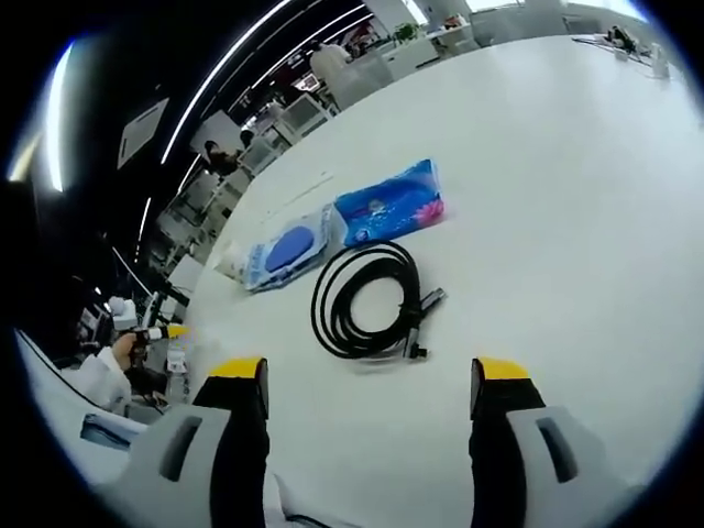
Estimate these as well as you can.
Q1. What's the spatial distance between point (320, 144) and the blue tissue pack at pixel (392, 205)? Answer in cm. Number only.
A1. 55.9

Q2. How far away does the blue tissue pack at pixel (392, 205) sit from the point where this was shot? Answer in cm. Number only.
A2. 27.6

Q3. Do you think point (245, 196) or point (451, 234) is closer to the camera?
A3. point (451, 234)

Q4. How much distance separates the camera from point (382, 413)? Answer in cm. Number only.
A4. 15.6

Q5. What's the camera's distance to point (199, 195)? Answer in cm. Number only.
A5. 421.5

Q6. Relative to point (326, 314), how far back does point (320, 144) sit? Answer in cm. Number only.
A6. 44.8

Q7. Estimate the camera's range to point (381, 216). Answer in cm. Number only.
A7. 27.8

